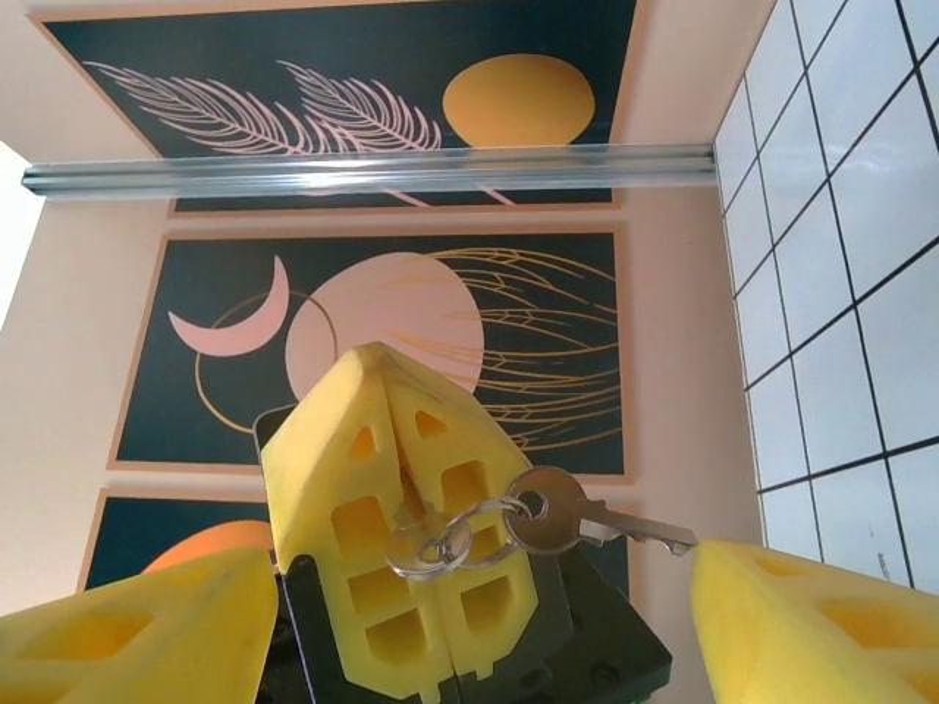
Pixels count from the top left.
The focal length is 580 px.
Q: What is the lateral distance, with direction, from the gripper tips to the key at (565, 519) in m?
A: 0.016 m right
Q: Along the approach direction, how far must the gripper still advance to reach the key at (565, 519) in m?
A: 0.016 m
